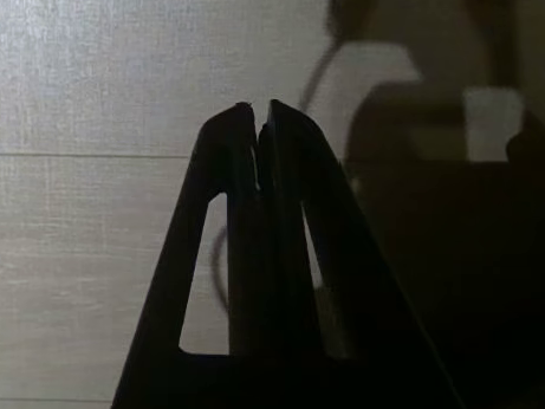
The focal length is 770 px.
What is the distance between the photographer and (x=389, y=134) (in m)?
0.523

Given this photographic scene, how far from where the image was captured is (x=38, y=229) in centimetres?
52.7

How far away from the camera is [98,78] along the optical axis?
0.491 meters

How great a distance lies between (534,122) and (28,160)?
0.337m

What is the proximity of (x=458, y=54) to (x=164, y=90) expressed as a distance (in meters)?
0.190

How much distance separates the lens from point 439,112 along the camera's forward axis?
0.520 meters

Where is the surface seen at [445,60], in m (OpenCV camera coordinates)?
(0.109, -0.094, 0.507)

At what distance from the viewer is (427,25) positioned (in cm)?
49.7

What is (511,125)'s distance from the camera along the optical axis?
52.7 cm

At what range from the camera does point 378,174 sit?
53.2 centimetres

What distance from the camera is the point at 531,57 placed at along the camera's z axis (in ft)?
1.675

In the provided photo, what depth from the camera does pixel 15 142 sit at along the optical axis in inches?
19.76

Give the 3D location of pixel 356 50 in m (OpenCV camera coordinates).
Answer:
(0.052, -0.100, 0.499)

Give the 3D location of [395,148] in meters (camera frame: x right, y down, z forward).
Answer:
(0.080, -0.039, 0.527)
